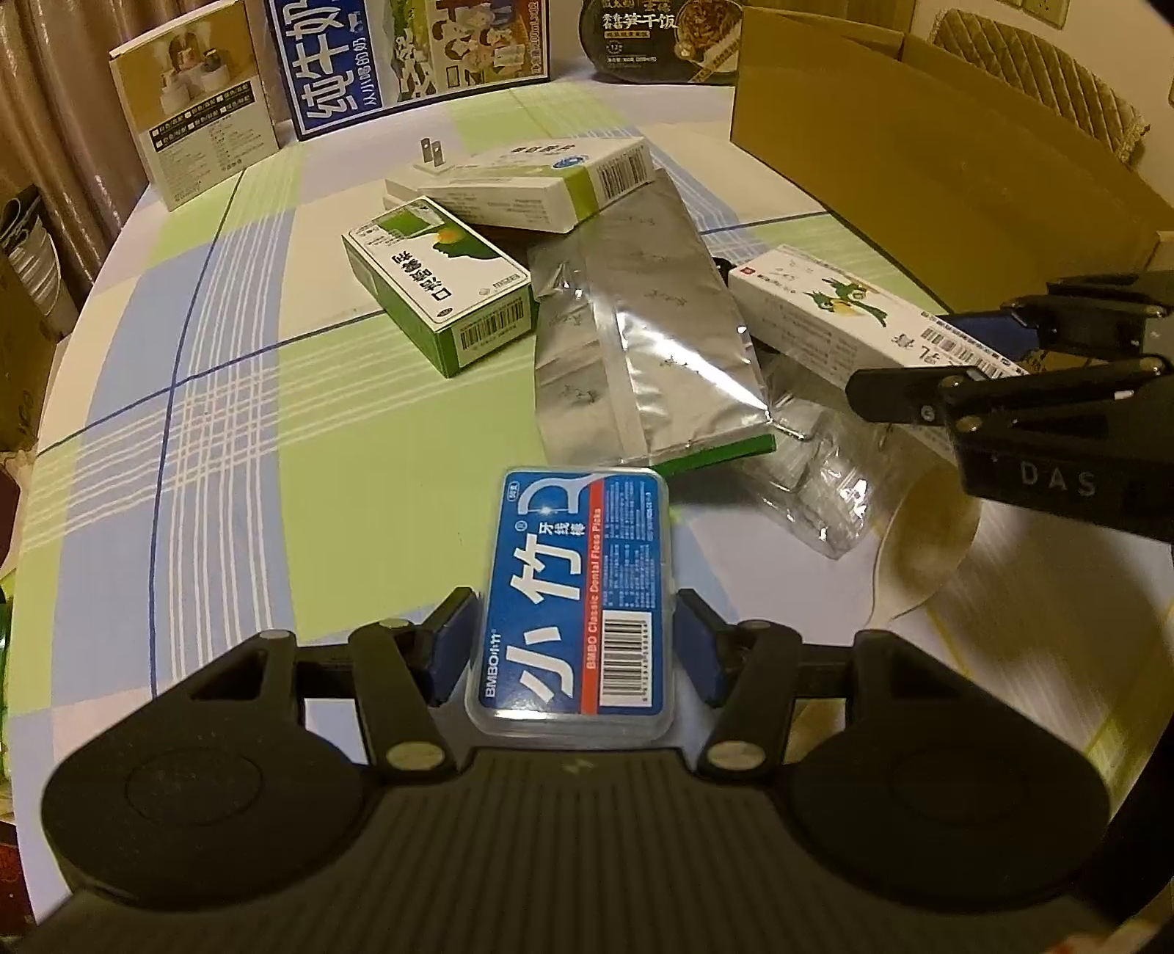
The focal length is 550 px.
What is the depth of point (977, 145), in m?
0.19
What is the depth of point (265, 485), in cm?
20.8
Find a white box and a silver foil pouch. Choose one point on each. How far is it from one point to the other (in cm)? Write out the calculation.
White box: at (800, 306), depth ≈ 17.6 cm
Silver foil pouch: at (646, 365), depth ≈ 18.3 cm
Offset in the image plane ≈ 6.0 cm
Depth offset = 18.3 − 17.6 = 0.7 cm
Total distance = √(offset in the image plane² + depth offset²) = √(6.0² + 0.7²) = 6.0 cm
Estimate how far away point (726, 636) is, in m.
0.10
